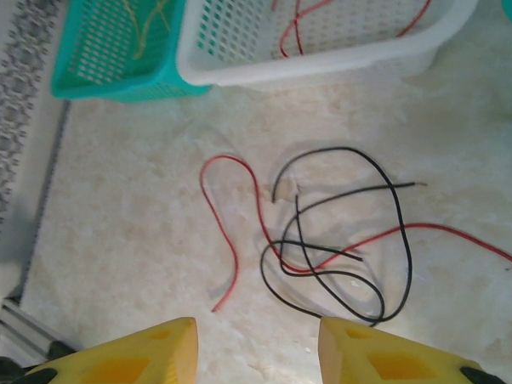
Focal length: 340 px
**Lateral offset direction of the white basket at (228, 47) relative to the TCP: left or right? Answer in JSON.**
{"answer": "left"}

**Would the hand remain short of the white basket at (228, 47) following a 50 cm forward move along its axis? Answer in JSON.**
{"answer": false}

